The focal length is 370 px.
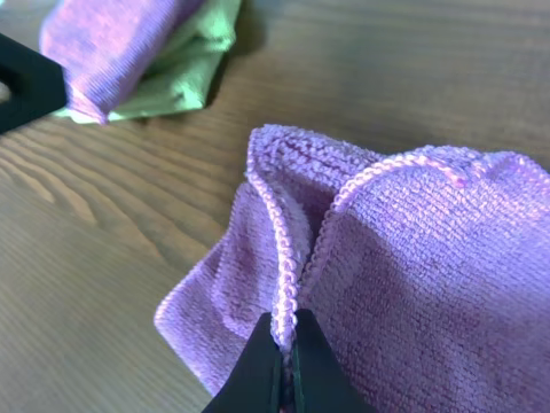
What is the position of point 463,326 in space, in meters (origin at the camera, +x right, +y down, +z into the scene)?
(0.071, 0.045, 0.137)

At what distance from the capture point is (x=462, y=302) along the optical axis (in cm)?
13.9

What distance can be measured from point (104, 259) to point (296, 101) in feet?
0.532

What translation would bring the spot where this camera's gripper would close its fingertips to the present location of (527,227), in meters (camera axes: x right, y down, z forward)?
(0.095, -0.026, 0.045)

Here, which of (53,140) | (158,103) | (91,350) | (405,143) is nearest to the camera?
(405,143)

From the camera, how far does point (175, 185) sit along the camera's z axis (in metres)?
0.249

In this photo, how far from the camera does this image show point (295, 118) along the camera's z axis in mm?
234

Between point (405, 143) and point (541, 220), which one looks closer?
point (541, 220)

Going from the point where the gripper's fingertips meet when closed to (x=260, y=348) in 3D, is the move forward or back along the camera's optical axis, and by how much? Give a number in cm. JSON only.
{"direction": "back", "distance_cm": 1.9}

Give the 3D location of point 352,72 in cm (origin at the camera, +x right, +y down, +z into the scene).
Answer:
(4.9, -8.4, 23.3)

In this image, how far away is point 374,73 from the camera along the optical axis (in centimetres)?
22.5

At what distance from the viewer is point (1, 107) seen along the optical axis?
0.348ft

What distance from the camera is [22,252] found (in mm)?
283

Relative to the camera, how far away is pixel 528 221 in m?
0.140

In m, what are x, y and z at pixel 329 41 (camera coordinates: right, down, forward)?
(0.037, -0.113, 0.253)

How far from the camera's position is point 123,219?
255mm

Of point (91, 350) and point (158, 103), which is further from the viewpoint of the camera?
point (158, 103)

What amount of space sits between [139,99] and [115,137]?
0.155ft

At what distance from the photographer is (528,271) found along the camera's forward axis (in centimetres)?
13.7

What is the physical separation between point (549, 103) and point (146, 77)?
0.249m

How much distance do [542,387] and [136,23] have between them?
27.4 cm

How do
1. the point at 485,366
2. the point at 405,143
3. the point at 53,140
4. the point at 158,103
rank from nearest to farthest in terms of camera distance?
the point at 485,366
the point at 405,143
the point at 158,103
the point at 53,140

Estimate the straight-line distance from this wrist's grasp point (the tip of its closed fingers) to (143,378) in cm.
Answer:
13.4

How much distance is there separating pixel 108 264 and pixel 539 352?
0.232m

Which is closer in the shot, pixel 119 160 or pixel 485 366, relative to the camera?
pixel 485 366

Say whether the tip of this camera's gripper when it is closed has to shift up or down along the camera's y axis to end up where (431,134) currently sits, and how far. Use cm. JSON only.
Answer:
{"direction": "up", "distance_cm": 7.2}

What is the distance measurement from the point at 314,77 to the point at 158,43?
101 mm
